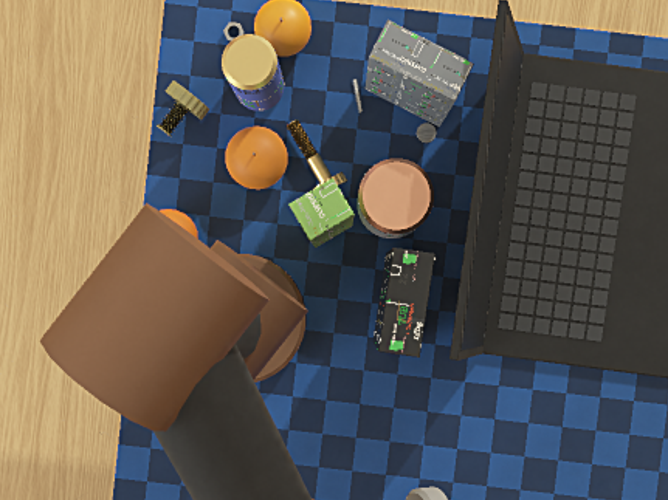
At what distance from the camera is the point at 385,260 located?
117.5 centimetres

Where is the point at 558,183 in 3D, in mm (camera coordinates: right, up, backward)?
(239, 70, -1169)

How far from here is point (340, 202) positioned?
3.228 ft

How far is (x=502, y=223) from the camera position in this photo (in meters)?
1.169

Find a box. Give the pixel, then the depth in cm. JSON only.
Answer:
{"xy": [416, 73], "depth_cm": 102.1}

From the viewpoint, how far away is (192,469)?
0.763 meters

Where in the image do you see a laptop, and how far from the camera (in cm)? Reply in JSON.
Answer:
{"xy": [585, 211], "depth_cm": 116.9}

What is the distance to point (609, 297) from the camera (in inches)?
45.89

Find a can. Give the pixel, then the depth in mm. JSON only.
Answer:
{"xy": [253, 71], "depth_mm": 1053}

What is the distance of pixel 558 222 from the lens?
1.168 m

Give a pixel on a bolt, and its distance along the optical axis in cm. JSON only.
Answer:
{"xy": [182, 107], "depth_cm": 115.7}

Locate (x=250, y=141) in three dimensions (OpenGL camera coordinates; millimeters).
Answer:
(-85, 110, -1128)

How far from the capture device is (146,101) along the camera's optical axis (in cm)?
185.3

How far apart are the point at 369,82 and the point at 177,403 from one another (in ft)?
1.714

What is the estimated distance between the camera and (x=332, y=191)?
984 mm
